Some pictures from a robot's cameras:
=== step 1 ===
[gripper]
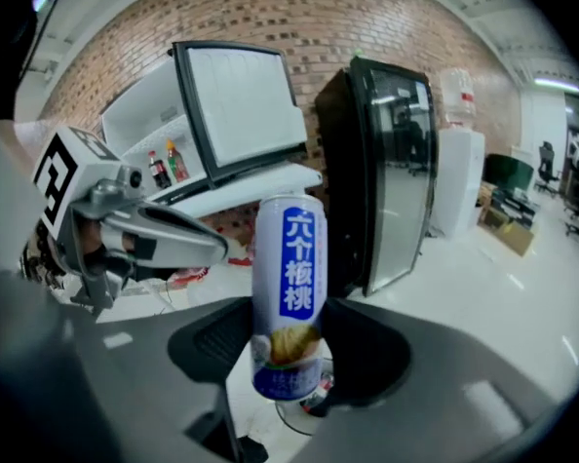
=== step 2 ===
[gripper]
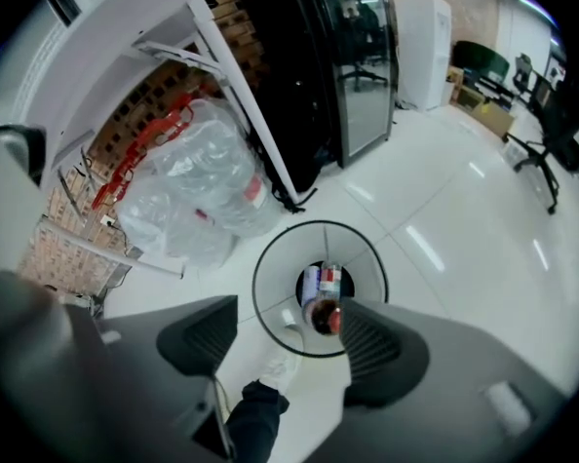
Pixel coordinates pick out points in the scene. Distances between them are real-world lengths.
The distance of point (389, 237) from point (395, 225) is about 2 in.
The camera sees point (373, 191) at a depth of 22 in.
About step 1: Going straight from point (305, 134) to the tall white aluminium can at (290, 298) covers 22 in.
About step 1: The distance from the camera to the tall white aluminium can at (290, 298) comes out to 3 in.
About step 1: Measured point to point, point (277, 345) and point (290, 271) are 2 in apart.
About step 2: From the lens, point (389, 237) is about 18 in away.
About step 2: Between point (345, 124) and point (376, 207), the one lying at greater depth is point (376, 207).
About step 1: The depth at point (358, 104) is 13 in.
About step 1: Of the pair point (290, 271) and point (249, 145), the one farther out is point (249, 145).
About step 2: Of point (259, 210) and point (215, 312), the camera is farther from point (259, 210).
